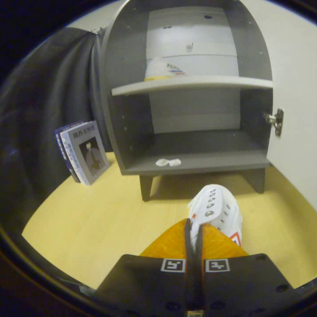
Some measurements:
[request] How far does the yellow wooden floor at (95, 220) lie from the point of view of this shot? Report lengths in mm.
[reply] about 336 millimeters
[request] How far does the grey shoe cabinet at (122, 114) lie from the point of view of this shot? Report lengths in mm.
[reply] about 311 millimeters
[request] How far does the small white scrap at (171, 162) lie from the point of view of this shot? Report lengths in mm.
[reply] about 306 millimeters
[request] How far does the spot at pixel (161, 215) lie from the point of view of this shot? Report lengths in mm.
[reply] about 322 millimeters
